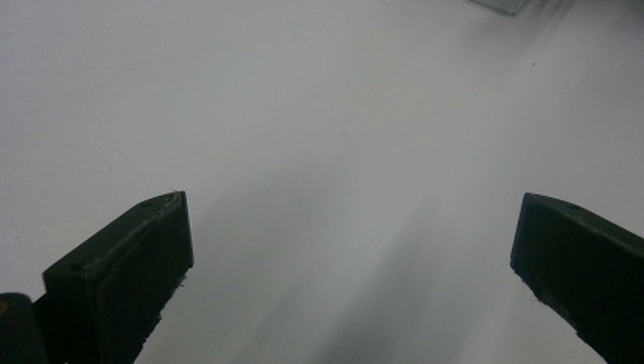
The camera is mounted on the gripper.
Prompt: Please tell me the depth of point (58, 122) as seen from the camera. Roughly is fine.
Response: about 19 centimeters

Prompt: Is point (135, 184) more distant from the camera than 7 centimeters? Reply YES or NO.
Response: YES

Prompt: How far away from the viewer does point (158, 182) sit? Roughly is fine.
Response: about 17 centimeters

Prompt: What's the depth to point (166, 160)? Roughly is fine.
Response: about 18 centimeters

Prompt: What's the camera's distance to point (75, 200)? Roughly is fine.
Response: about 16 centimeters

